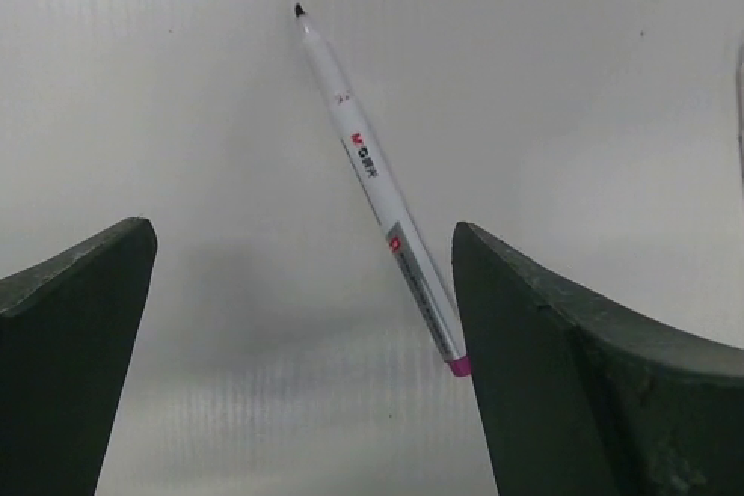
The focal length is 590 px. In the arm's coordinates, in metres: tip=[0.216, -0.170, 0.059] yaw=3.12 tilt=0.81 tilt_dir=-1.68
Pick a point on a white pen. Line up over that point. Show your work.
White pen: at (405, 241)
Going straight down, the gripper lands at: (318, 212)
Offset right in the picture: about 0.028 m
Offset up in the picture: about -0.009 m
Picture right, in the arm's axes = (cos(yaw), sin(yaw)) = (cos(3.12), sin(3.12)) = (-1.000, 0.022)
Picture up, in the arm's axes = (-sin(yaw), cos(yaw)) = (-0.022, -1.000)
Move = offset right * picture right + offset up * picture up = 0.028 * (-1.000, 0.022) + (-0.009) * (-0.022, -1.000) = (-0.028, 0.010) m
New position = tip + move = (0.216, -0.170) + (-0.028, 0.010) = (0.188, -0.160) m
Distance to move = sqrt((-0.028)^2 + 0.010^2) = 0.030 m
Lined up before the move (within 0.02 m)? 0.030 >= 0.02, so no
